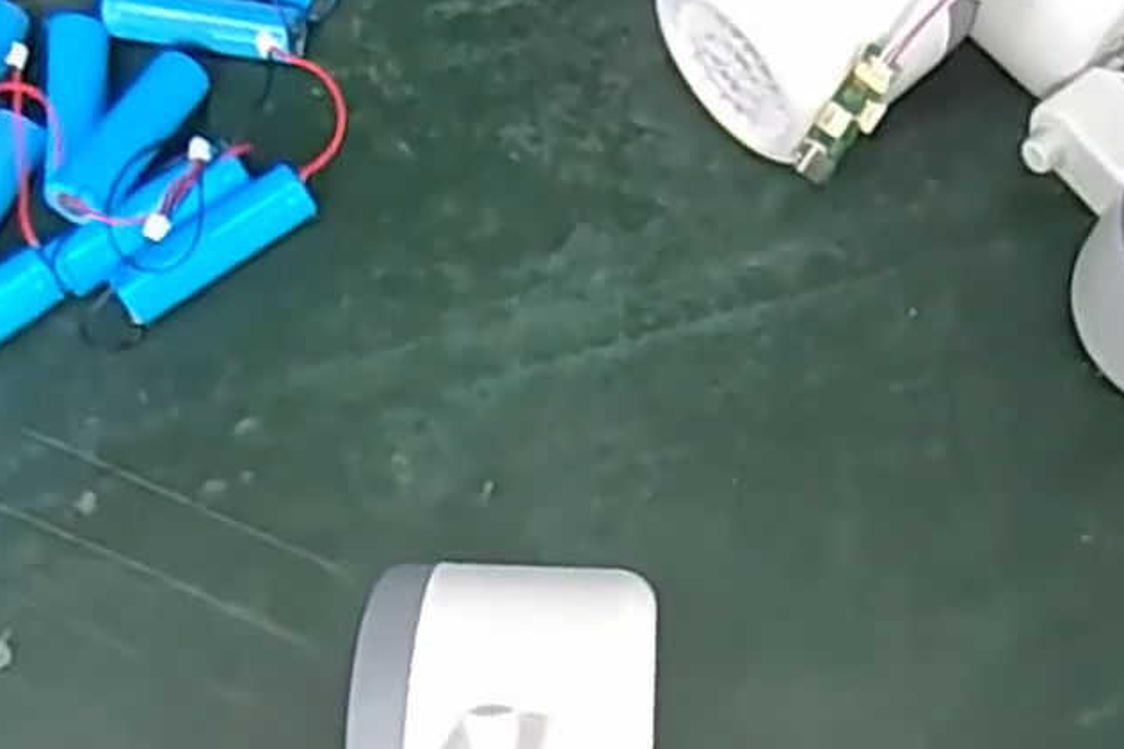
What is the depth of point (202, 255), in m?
0.31
